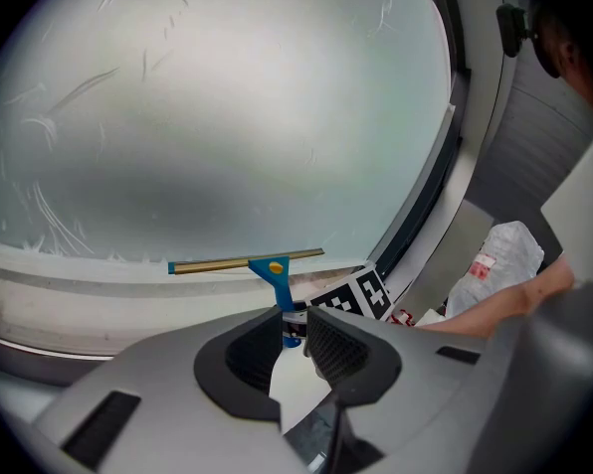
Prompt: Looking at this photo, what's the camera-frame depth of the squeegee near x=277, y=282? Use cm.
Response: About 26 cm

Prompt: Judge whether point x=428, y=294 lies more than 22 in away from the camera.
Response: Yes

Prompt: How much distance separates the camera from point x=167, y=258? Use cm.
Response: About 18 cm

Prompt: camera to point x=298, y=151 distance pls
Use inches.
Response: About 8 in

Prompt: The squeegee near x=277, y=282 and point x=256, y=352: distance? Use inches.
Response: About 7 in

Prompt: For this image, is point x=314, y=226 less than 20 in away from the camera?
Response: Yes

